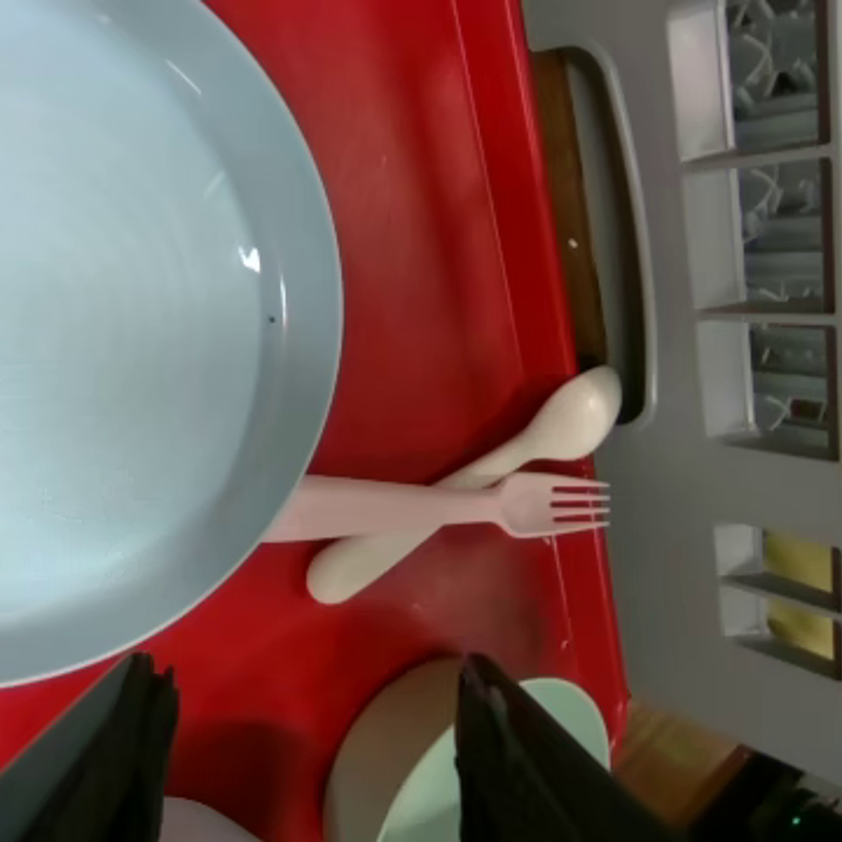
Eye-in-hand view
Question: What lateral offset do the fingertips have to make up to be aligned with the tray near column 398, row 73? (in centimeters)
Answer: 2.8 to the right

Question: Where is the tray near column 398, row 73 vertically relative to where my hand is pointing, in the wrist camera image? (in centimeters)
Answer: 6.6 up

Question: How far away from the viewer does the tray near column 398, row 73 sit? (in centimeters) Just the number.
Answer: 24.6

